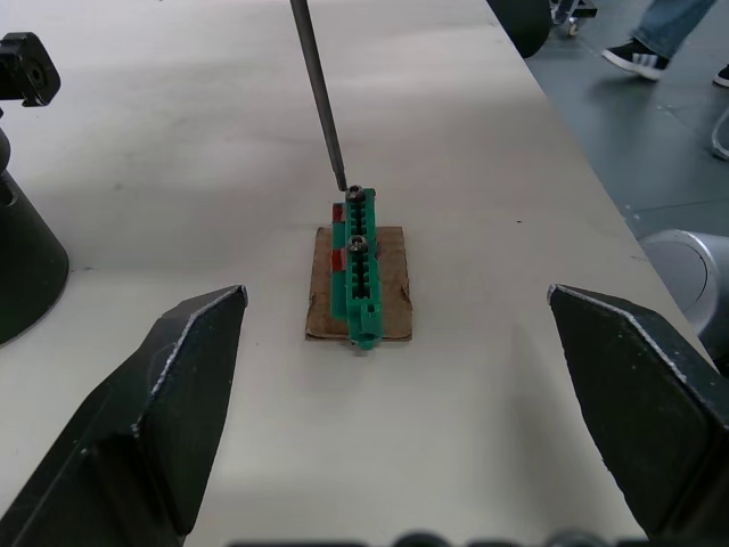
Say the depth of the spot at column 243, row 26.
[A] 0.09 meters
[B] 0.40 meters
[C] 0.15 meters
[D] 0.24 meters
D
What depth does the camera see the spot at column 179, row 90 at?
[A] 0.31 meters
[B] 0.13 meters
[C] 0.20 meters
C
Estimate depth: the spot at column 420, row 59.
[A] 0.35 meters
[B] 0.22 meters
B
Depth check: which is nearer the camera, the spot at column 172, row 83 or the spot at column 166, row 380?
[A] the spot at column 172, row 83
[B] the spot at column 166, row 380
B
